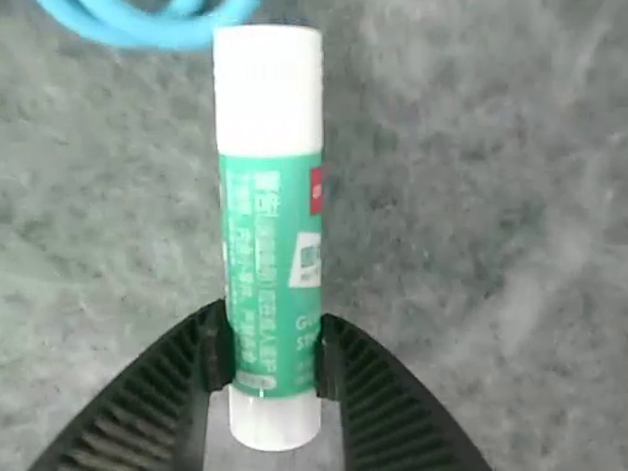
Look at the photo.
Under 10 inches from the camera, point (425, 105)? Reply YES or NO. YES
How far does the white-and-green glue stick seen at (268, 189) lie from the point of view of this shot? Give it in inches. 4.1
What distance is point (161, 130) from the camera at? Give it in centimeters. 12.9
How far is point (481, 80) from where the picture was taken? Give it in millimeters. 125
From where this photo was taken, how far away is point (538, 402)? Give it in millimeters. 149
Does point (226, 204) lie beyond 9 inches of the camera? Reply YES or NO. NO
